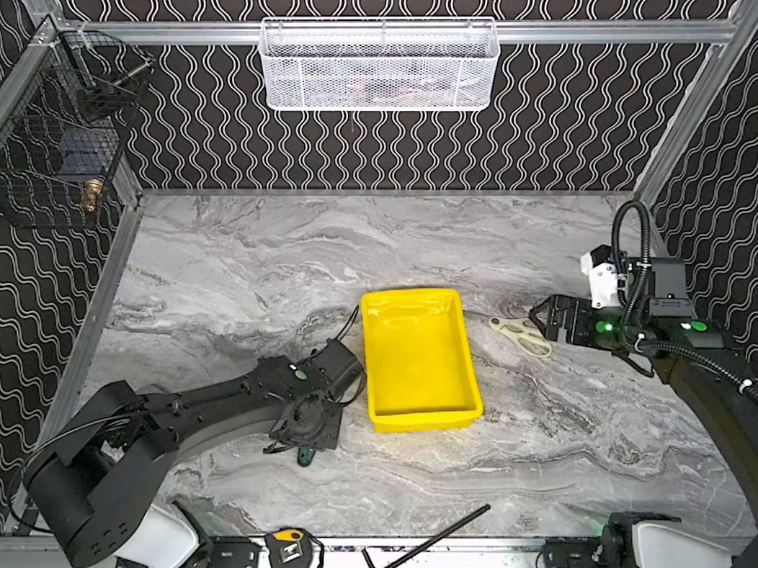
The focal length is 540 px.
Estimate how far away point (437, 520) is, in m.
0.804
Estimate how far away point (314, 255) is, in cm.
112.3
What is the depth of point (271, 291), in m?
1.065
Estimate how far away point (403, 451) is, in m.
0.868
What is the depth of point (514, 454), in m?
0.866
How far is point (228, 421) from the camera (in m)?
0.529
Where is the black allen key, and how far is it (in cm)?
(437, 536), 78.3 cm
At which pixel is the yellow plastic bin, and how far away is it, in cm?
(421, 368), 94.0 cm
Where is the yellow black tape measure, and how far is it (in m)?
(290, 548), 0.749 m
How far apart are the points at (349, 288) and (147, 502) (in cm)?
65.1
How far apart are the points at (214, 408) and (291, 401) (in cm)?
10.7
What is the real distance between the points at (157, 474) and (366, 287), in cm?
66.3
